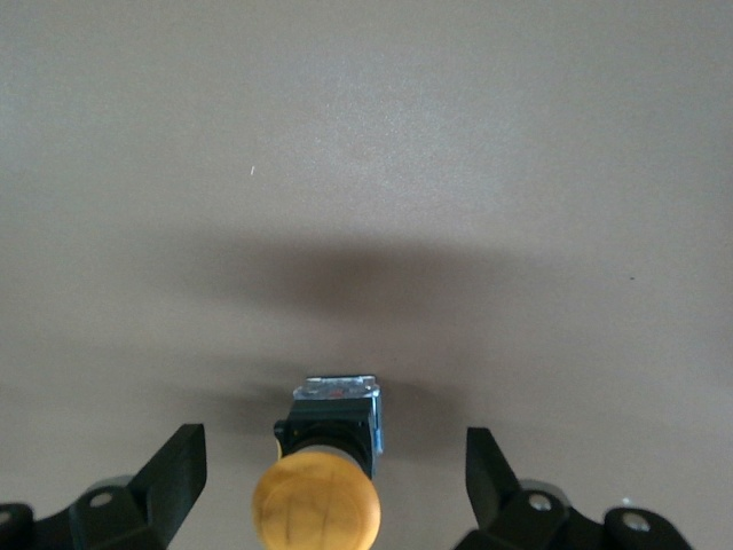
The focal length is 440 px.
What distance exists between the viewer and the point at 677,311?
194 millimetres

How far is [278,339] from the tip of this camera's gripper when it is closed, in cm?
5.9

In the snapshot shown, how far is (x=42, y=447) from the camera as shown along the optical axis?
21.6 centimetres

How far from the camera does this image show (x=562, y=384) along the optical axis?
201mm

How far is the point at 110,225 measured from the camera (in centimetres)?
19.8

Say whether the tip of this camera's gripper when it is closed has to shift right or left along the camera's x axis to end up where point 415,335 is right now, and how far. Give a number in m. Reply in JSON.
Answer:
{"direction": "right", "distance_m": 0.031}

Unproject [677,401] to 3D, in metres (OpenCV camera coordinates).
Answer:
(0.140, 0.057, 0.200)

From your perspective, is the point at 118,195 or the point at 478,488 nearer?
the point at 478,488

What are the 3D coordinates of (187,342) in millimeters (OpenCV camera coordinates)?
(-85, 30, 205)

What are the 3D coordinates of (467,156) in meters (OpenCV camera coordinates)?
(0.042, -0.051, 0.188)

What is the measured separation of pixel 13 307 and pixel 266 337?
0.396ft

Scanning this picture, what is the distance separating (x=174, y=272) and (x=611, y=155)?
197 millimetres

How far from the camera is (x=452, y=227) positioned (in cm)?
19.2

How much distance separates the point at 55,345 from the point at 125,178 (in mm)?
87

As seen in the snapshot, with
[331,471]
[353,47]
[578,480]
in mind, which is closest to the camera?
[331,471]

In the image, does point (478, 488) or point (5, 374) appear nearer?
point (478, 488)

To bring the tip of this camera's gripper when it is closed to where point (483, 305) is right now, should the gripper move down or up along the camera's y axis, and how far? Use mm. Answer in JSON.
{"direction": "up", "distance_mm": 47}

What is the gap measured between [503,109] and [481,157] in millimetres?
21

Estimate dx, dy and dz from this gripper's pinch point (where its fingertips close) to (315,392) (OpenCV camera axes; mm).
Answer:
(-12, -11, 25)

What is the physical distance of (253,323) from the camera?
202 mm

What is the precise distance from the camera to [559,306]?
19.5 cm

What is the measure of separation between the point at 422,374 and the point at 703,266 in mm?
131

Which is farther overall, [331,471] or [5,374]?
[5,374]

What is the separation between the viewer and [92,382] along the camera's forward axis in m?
0.21

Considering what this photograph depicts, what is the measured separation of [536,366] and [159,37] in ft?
0.71

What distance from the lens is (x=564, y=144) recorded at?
0.18 meters

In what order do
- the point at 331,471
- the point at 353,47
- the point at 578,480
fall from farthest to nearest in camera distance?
the point at 578,480, the point at 353,47, the point at 331,471
